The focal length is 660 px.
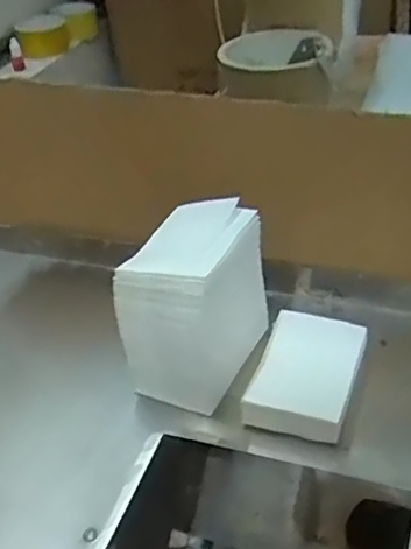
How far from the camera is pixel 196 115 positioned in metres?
0.504

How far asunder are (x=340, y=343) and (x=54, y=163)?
0.286 metres

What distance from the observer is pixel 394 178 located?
49.9 cm

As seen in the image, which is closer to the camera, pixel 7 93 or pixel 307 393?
pixel 307 393

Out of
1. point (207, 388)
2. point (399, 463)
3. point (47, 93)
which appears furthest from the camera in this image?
point (47, 93)

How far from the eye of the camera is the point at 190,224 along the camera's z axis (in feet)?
1.544

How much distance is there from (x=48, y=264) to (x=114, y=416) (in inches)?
8.20

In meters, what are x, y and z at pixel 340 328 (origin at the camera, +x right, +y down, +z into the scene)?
(0.101, 0.041, 0.496)

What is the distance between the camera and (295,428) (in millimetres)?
442

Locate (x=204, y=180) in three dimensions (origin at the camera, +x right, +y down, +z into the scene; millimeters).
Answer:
(-1, -77, 562)

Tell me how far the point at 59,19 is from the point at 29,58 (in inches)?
4.19

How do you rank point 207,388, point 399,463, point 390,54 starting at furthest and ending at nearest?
point 390,54 → point 207,388 → point 399,463

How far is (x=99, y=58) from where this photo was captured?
123.1 cm

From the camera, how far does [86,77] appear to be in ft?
4.024

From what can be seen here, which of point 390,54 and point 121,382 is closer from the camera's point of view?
point 121,382

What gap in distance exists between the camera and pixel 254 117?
50.6cm

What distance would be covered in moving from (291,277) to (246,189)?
0.276ft

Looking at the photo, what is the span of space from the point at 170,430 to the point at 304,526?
6.37 inches

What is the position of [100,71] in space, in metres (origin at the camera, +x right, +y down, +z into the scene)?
(-0.190, -0.360, 1.236)

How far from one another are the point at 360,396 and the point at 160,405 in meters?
0.144

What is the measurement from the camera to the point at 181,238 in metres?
0.457

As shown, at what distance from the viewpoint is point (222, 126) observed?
51.3cm

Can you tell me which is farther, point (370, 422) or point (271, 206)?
point (271, 206)
